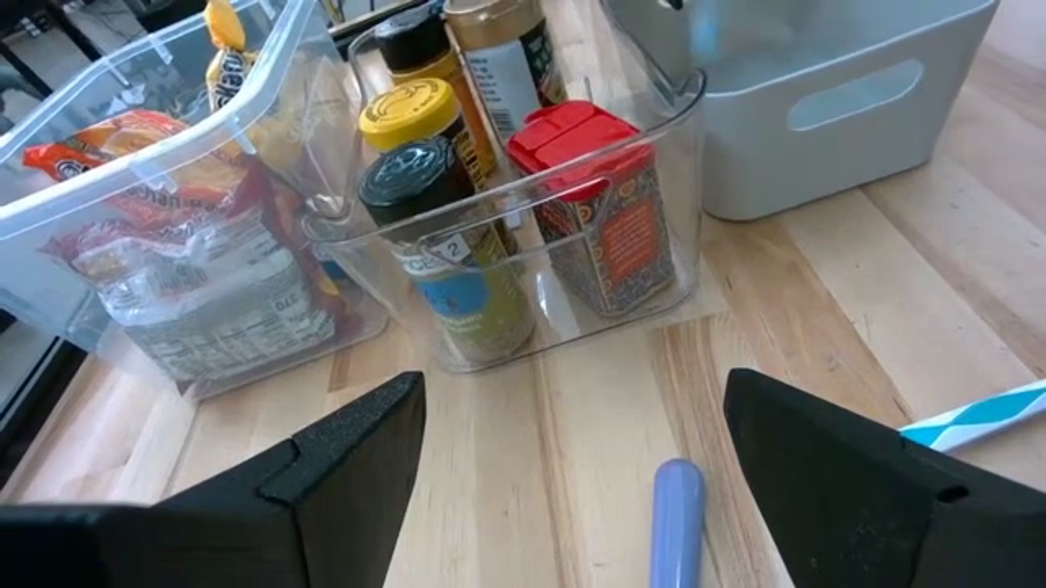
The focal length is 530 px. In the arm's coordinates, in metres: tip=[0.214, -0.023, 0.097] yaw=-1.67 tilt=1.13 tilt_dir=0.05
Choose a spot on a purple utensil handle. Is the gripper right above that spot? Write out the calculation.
Purple utensil handle: pixel (679, 515)
Going straight down, the gripper lands at: (650, 556)
Error right in the image ≈ 0.013 m
Error up in the image ≈ 0.011 m
Image right, in the arm's axes = (cos(yaw), sin(yaw)) = (cos(-1.67), sin(-1.67)) = (-0.099, -0.995)
Image up, in the arm's axes = (-sin(yaw), cos(yaw)) = (0.995, -0.099)
Move = error right * image right + error up * image up = 0.013 * (-0.099, -0.995) + 0.011 * (0.995, -0.099) = (0.010, -0.014) m
New position = tip + move = (0.214, -0.023) + (0.010, -0.014) = (0.224, -0.037) m
Length of the move = sqrt(0.010^2 + (-0.014)^2) = 0.017 m
Lined up (within 0.02 m)? 0.017 < 0.02, so yes
